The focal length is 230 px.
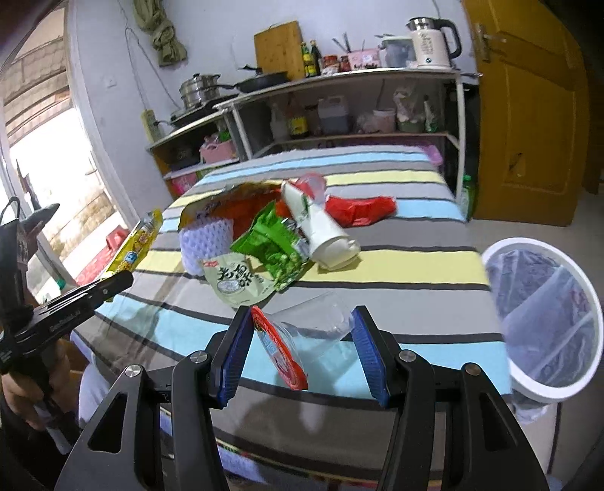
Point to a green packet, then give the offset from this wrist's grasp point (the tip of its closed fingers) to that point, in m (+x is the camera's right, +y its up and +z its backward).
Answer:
(271,238), offset (-0.027, 0.050, -0.077)

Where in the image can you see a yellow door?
(529,113)

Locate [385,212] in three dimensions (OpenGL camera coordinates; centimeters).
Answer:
(10.0, 4.8, -25.9)

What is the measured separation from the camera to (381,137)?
107.6 cm

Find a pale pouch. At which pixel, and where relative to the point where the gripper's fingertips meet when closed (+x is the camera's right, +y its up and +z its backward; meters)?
[238,281], offset (-0.061, 0.009, -0.089)

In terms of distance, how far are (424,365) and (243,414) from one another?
125 millimetres

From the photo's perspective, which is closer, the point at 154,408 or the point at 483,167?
the point at 154,408

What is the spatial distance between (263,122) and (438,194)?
1193mm

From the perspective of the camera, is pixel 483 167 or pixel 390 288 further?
pixel 483 167

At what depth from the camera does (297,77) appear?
1010 millimetres

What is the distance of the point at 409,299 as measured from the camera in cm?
17.5

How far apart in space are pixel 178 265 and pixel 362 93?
4.272 ft

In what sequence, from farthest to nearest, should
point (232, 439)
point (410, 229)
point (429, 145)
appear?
point (429, 145) > point (410, 229) > point (232, 439)

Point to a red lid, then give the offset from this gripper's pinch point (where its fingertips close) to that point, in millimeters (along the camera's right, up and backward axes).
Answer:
(279,348), offset (-10, -4, 35)

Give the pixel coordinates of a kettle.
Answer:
[430, 42]

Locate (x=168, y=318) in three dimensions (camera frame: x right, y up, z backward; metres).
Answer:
(-0.144, -0.071, -0.218)

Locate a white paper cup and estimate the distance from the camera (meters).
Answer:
[320, 230], 0.194 meters

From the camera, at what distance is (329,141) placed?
3.971ft

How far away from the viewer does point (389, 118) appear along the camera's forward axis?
97.8cm

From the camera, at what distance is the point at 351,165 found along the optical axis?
41.6cm

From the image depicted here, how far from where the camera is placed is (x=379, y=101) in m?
1.053

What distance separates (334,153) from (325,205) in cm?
24.2

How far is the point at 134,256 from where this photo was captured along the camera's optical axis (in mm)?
196
